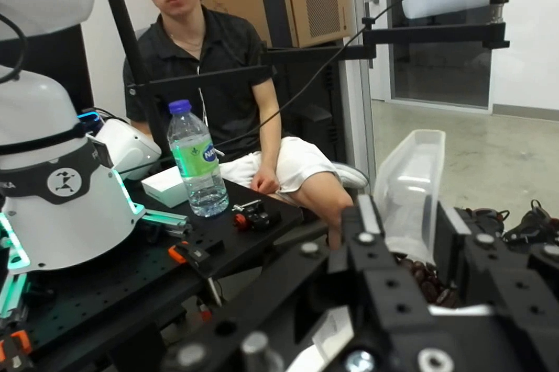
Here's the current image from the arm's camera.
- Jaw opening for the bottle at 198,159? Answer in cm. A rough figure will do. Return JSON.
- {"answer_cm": 7}
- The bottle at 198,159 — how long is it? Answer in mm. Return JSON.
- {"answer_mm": 211}
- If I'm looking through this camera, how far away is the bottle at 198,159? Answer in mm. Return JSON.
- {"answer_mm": 670}
